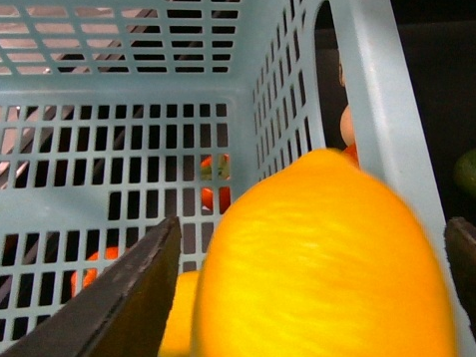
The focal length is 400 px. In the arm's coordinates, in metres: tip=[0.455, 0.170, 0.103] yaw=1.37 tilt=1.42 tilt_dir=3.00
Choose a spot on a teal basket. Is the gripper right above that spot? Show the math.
Teal basket: pixel (74, 118)
Spot straight below the gripper: (308, 231)
Offset right in the image ≈ -0.196 m
Offset up in the image ≈ 0.189 m
Image right, in the arm's axes = (cos(yaw), sin(yaw)) = (cos(1.37), sin(1.37)) = (0.199, 0.980)
Image up, in the arm's axes = (-sin(yaw), cos(yaw)) = (-0.980, 0.199)
Move = offset right · image right + offset up · image up = -0.196 · (0.199, 0.980) + 0.189 · (-0.980, 0.199) = (-0.224, -0.154) m
Goal = tip + move = (0.455, 0.170) + (-0.224, -0.154) = (0.231, 0.016) m
Distance to move = √((-0.224)² + (-0.154)²) = 0.272 m
Lined up (within 0.02 m)? 0.272 ≥ 0.02, so no
